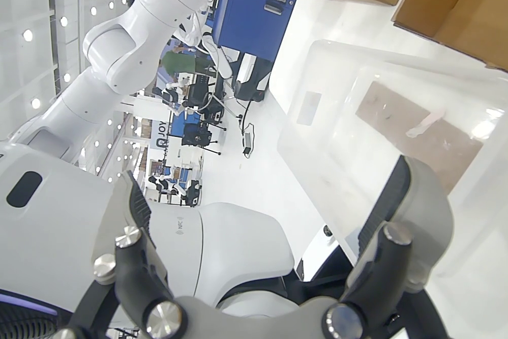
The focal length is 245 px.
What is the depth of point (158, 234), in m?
0.414
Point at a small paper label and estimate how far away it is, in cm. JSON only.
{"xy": [306, 108], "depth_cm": 42.7}
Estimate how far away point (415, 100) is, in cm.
30.8
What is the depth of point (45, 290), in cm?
27.8
